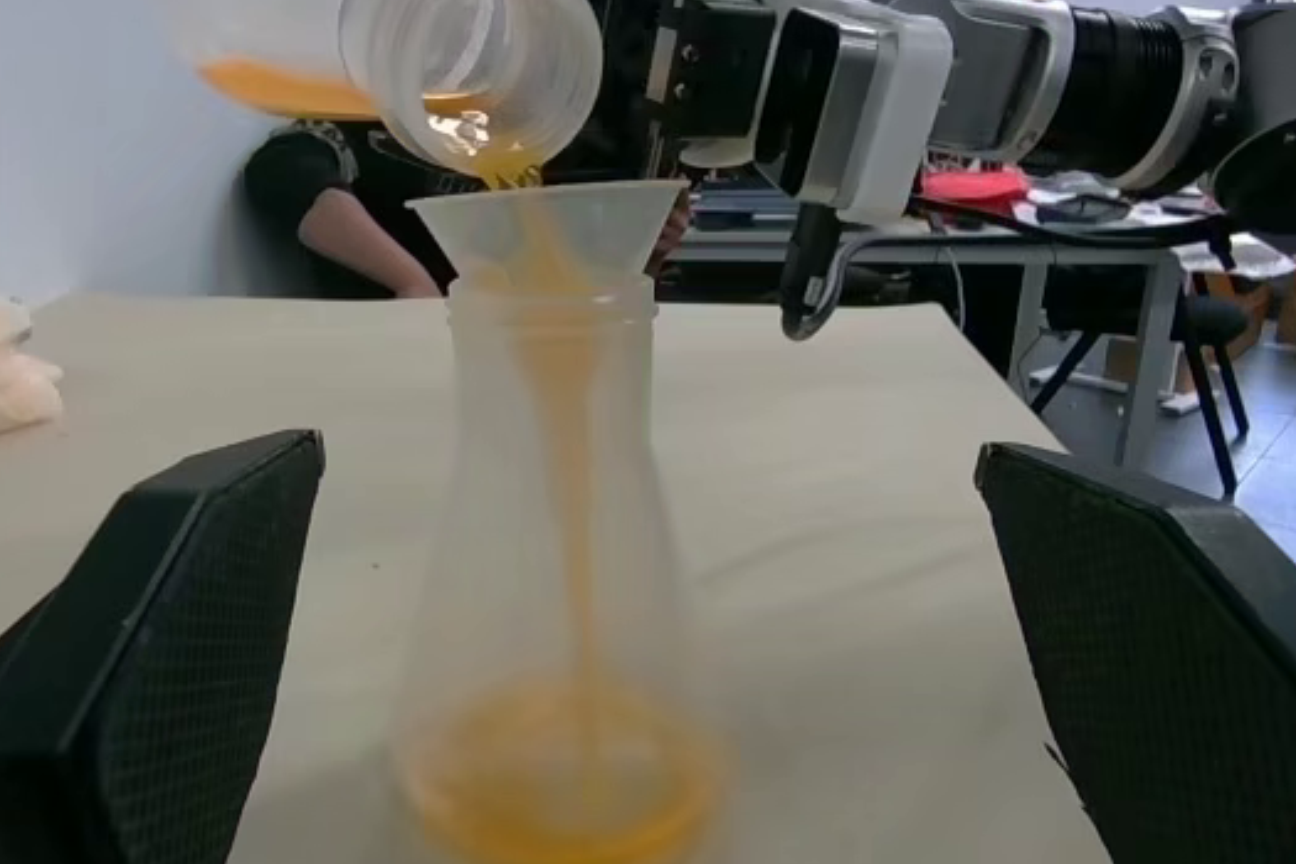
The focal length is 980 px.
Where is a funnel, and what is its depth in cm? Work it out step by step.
Position in the image: (591, 233)
Endpoints: (547, 189), (555, 290)
Apparent size = sqrt((555 - 547)**2 + (290 - 189)**2) = 101 px
Real size ~ 1.9 cm
Depth = focal length * real size / apparent size = 980 * 1.9 / 101 = 18.4 cm
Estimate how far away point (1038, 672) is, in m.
0.093
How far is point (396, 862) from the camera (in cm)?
22.4
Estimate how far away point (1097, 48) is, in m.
0.288
